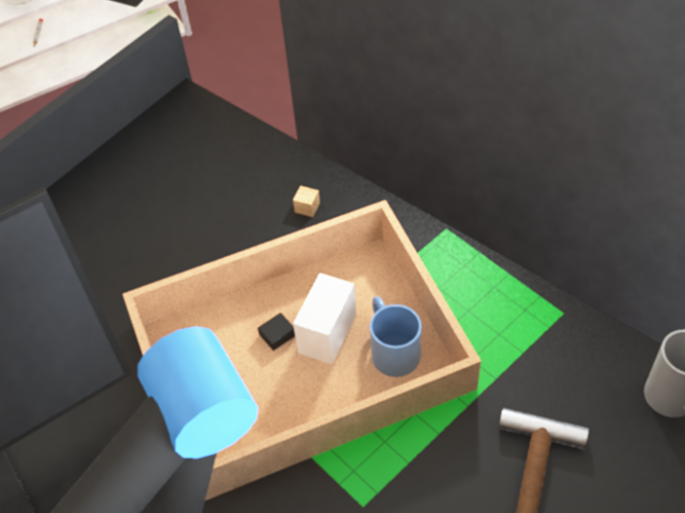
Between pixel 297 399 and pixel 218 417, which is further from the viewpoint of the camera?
pixel 297 399

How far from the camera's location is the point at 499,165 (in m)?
1.713

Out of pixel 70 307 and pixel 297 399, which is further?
pixel 297 399

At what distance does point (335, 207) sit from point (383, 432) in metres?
0.395

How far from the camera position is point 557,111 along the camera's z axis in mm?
1520

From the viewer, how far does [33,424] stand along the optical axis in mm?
1175

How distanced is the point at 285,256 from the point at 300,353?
14.9 cm

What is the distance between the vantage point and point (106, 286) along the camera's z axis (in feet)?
4.611

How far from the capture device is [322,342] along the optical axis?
125.9 centimetres

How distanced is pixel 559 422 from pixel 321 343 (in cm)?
32.8

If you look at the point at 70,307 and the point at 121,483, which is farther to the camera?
the point at 70,307

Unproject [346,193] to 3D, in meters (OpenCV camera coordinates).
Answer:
(0.006, -0.101, 1.491)

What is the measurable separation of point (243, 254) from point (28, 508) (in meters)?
0.436

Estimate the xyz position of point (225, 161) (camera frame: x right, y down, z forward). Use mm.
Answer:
(-193, -158, 1547)

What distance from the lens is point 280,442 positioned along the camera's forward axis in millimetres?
1156

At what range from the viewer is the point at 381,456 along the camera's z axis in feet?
3.992

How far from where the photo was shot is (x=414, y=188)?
1944 mm

